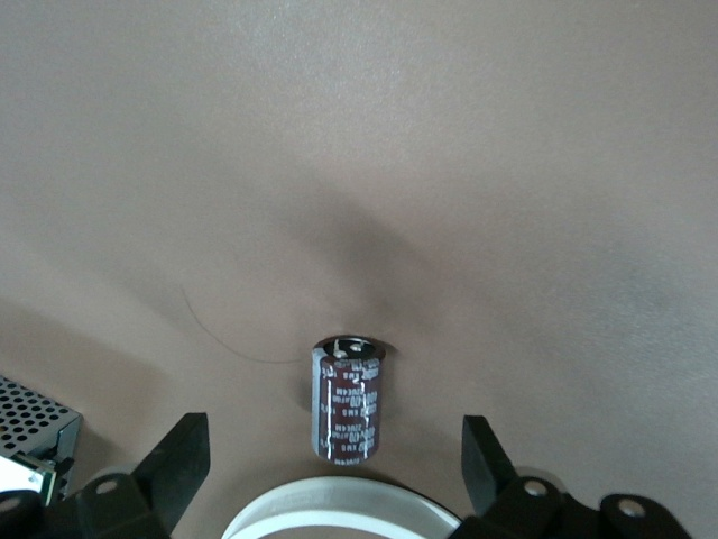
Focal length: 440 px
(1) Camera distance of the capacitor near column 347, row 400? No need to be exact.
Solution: About 7in
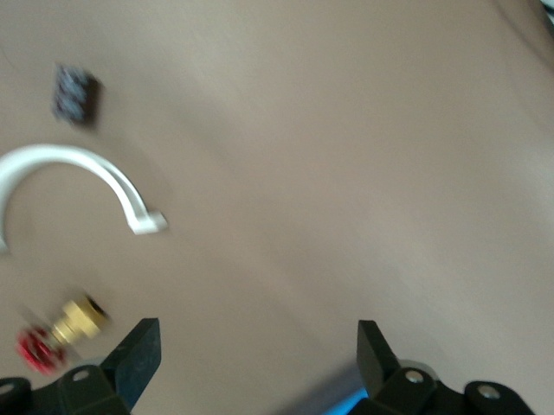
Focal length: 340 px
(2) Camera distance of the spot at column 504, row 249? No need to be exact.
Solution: About 14in
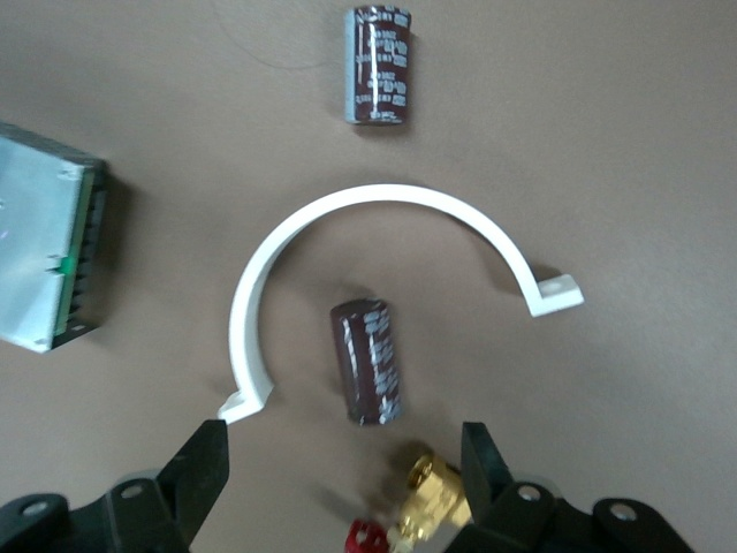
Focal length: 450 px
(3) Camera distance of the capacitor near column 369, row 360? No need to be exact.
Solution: About 9in
